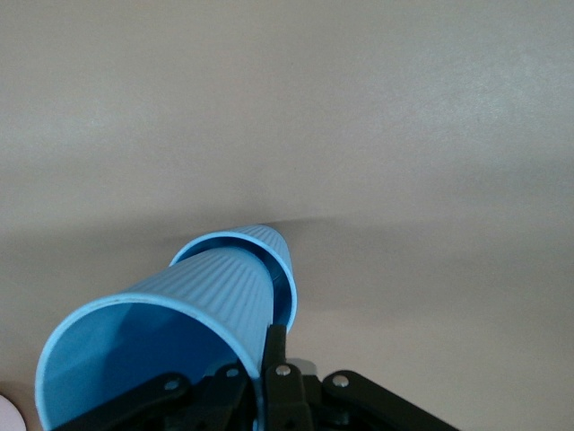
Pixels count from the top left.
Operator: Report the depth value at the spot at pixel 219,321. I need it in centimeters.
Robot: 12 centimeters
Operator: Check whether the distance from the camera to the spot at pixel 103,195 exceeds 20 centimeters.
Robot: yes
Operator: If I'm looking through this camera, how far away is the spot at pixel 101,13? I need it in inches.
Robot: 11 inches
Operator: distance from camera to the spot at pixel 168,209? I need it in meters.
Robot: 0.32 meters
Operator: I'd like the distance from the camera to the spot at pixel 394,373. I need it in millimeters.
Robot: 325 millimeters
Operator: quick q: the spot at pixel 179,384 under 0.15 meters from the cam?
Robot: yes
